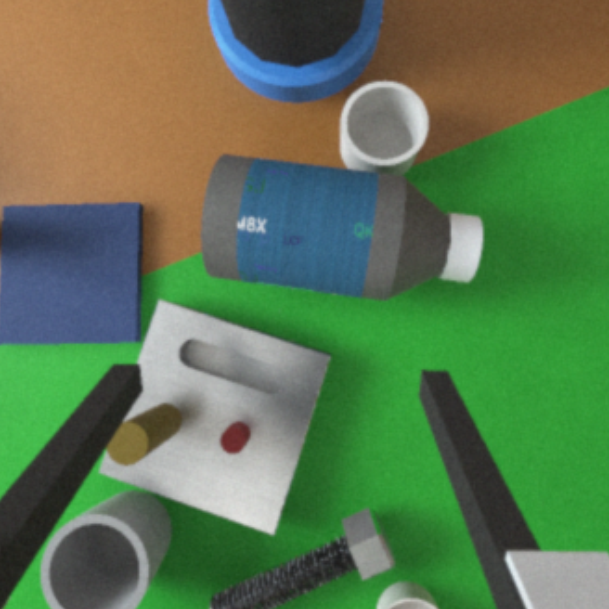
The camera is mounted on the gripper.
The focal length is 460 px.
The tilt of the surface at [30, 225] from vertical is 90 deg.
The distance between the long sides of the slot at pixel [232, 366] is 1.4 centimeters.
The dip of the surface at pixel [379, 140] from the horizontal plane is 0 deg.
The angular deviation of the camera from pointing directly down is 4 deg.
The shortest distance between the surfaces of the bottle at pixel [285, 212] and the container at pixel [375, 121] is 0.5 centimeters.
